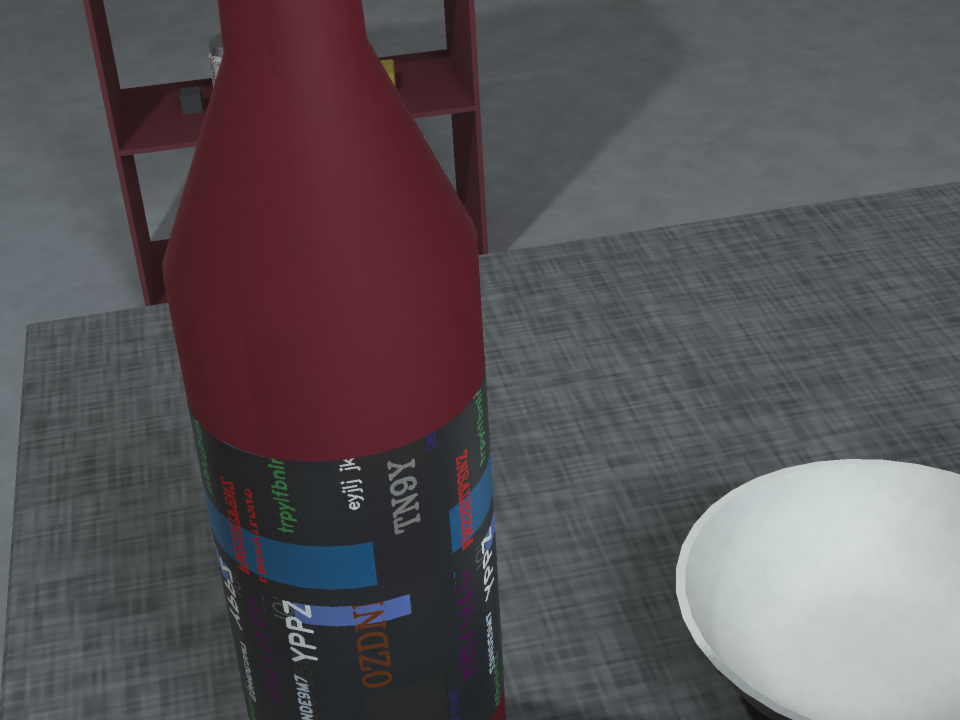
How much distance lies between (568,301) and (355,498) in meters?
0.35

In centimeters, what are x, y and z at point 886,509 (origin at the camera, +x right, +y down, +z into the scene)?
(14.3, 5.3, 52.2)

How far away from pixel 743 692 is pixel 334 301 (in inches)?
7.51

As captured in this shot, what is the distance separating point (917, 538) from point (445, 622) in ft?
0.68

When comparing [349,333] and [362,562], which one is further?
[362,562]

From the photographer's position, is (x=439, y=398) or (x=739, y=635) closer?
(x=439, y=398)

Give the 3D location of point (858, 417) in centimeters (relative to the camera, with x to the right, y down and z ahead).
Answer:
(15.4, 2.3, 60.2)

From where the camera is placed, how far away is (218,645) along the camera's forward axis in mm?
511

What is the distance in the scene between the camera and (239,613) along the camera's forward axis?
1.285 feet

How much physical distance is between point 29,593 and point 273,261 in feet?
0.88

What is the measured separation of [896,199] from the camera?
75.8cm

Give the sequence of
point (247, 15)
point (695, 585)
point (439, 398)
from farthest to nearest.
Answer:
point (695, 585), point (439, 398), point (247, 15)

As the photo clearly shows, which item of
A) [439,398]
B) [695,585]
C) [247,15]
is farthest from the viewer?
[695,585]

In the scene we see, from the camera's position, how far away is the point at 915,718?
1.515 feet

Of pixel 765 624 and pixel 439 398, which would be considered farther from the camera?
pixel 765 624

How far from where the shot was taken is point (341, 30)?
1.040 ft

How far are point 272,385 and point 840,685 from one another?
0.774 ft

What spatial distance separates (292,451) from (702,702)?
19.7cm

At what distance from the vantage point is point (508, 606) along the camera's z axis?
1.705 ft

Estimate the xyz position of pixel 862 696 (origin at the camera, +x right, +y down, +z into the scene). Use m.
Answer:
(0.121, 0.107, 0.471)

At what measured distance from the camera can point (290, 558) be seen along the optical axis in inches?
14.35

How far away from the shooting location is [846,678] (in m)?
0.48

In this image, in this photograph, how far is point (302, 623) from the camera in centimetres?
37.6
